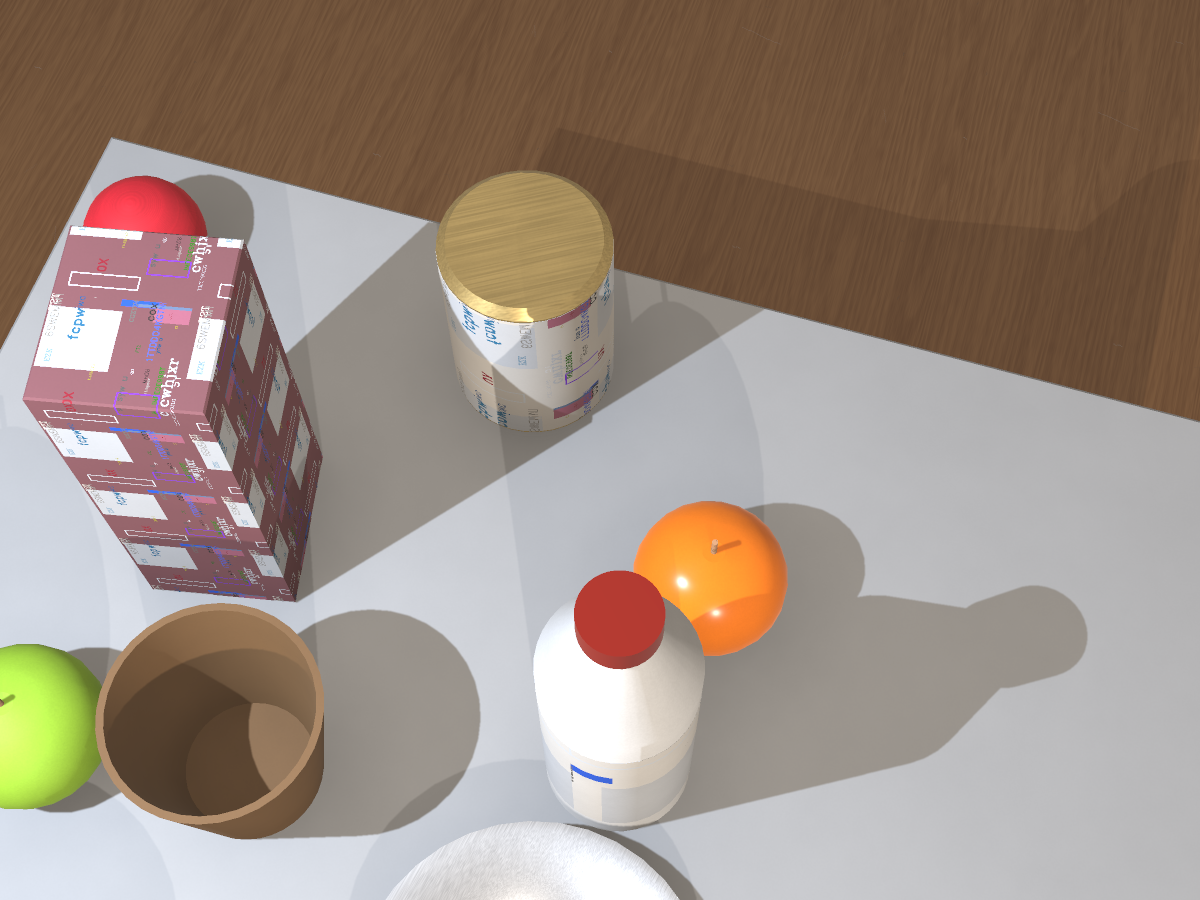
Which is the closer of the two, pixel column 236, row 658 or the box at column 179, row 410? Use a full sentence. Of pixel column 236, row 658 and the box at column 179, row 410, the shallower in depth is the box at column 179, row 410.
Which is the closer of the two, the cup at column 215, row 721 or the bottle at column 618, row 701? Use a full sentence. Of the cup at column 215, row 721 and the bottle at column 618, row 701, the shallower in depth is the bottle.
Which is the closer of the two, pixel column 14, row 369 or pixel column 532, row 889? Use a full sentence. Of pixel column 14, row 369 and pixel column 532, row 889, the shallower in depth is pixel column 532, row 889.
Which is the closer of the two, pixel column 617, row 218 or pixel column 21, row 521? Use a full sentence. Of pixel column 617, row 218 and pixel column 21, row 521, the shallower in depth is pixel column 21, row 521.
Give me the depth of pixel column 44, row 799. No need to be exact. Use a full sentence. Along the camera's viewing axis, pixel column 44, row 799 is 679 mm out.
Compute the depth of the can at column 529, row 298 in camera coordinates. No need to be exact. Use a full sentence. The camera is separated from the can at column 529, row 298 by 688 mm.
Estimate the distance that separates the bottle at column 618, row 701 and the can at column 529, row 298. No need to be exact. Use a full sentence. A string stretched from the bottle at column 618, row 701 to the can at column 529, row 298 would measure 188 mm.
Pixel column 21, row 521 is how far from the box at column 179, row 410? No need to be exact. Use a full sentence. The box at column 179, row 410 and pixel column 21, row 521 sit about 224 mm from each other.
